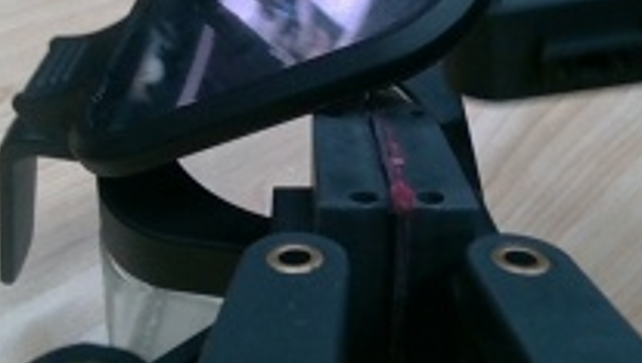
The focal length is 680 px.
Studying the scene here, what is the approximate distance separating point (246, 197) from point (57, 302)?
0.07 meters

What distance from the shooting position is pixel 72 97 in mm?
127

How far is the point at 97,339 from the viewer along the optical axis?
7.44 inches

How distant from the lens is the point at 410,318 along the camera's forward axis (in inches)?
3.10

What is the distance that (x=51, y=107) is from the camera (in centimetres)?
12.9

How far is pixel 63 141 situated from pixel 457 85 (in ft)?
0.26

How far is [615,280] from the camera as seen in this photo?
0.23m

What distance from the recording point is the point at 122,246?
10.8cm

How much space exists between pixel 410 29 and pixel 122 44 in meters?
0.06

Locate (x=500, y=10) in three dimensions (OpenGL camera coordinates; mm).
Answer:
(32, 31, -120)

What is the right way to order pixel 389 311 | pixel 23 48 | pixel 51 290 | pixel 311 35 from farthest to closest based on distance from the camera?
pixel 23 48 > pixel 51 290 > pixel 311 35 > pixel 389 311

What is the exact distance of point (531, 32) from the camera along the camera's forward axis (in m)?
0.12

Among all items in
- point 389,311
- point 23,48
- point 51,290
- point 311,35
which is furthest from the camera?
point 23,48

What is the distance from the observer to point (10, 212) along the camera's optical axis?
5.94 inches

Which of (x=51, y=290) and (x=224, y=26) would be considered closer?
(x=224, y=26)

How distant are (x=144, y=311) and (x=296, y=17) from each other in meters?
0.06

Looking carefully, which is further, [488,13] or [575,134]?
[575,134]

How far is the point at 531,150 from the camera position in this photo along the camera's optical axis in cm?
28.1

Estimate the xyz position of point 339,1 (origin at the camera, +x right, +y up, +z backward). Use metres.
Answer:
(0.003, 0.030, -0.111)

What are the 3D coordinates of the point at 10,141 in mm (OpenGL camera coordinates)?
(-65, 8, -138)

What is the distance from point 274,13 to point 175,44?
0.02 m

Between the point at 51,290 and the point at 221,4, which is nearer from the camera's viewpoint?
the point at 221,4
